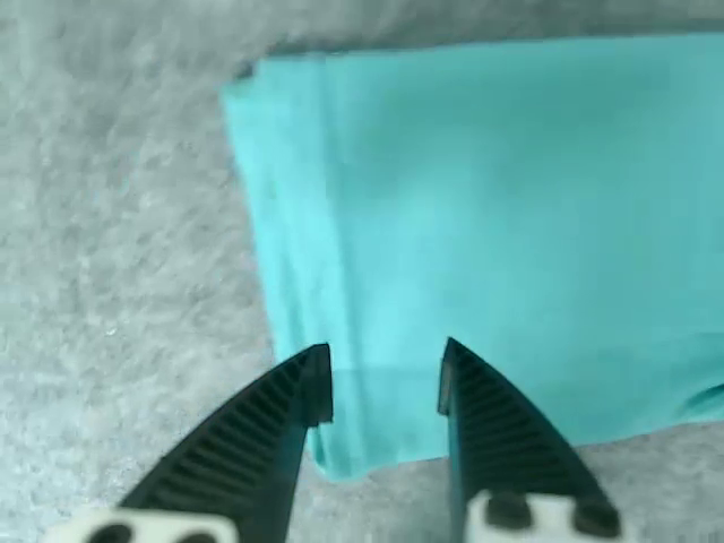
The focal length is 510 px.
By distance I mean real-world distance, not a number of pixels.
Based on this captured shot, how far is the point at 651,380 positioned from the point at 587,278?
0.178 ft

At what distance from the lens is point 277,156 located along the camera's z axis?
0.145 metres

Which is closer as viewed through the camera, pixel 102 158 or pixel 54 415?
pixel 102 158

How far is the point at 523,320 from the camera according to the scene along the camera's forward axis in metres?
0.164

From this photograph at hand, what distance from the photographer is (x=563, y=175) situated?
0.475 ft

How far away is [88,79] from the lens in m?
0.140

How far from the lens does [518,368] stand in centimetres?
16.8

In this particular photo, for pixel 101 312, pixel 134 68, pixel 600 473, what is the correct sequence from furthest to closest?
pixel 600 473 > pixel 101 312 > pixel 134 68

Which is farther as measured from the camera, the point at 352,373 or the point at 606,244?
the point at 352,373

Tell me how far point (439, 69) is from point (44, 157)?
4.56 inches

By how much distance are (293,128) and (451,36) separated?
0.156 ft

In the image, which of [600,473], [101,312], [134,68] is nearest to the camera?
[134,68]

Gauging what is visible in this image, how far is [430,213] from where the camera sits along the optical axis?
0.147 metres

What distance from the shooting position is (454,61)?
134mm

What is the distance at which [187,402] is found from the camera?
191 millimetres

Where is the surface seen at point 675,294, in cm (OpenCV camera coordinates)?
(10.1, 0.7, 16.5)

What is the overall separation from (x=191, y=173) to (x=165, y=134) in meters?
0.013

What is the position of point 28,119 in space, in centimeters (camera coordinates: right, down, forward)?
(-9.4, -4.4, 14.6)

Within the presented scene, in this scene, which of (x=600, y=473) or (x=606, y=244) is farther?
(x=600, y=473)

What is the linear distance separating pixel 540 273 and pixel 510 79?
0.058m

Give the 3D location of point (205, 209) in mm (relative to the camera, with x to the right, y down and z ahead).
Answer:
(-47, -19, 157)

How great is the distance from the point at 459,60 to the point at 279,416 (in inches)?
3.92

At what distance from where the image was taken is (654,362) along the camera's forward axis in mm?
179
